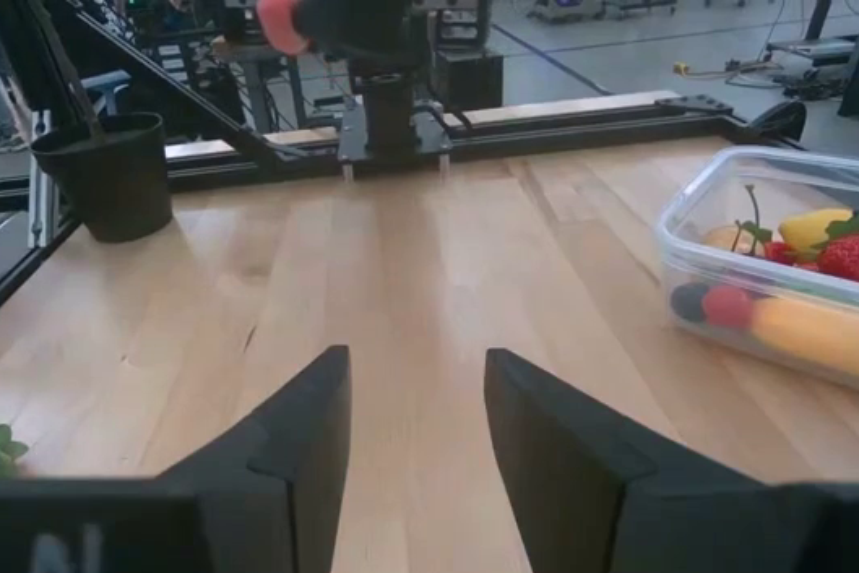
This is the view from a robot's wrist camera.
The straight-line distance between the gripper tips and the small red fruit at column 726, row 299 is 10.2 in.
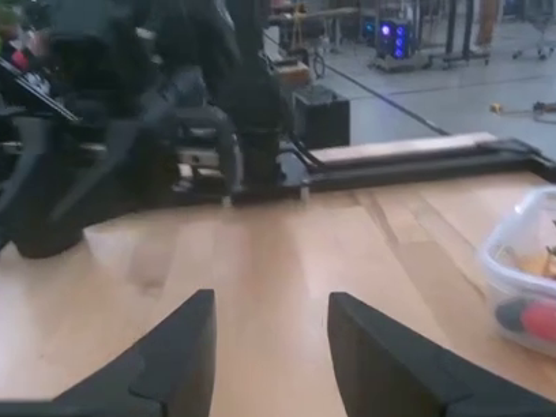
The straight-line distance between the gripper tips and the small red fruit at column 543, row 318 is 10.6 in.
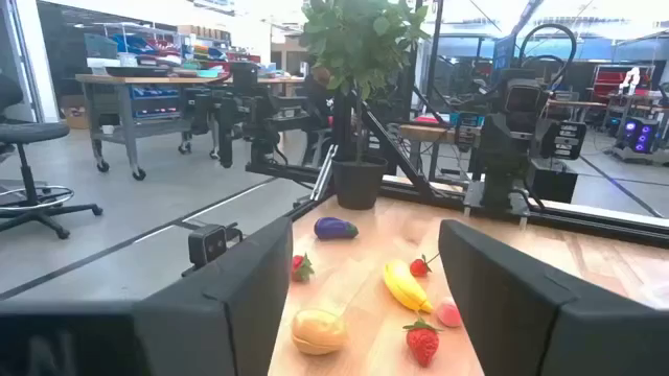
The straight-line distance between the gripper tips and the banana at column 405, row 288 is 12.9 in.
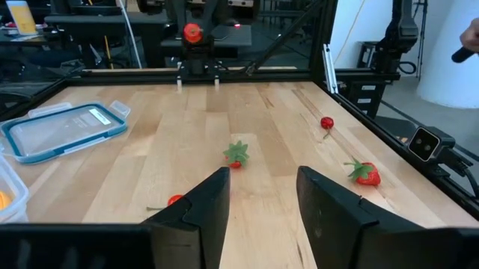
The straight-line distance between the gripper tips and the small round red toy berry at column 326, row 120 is 16.2 in.
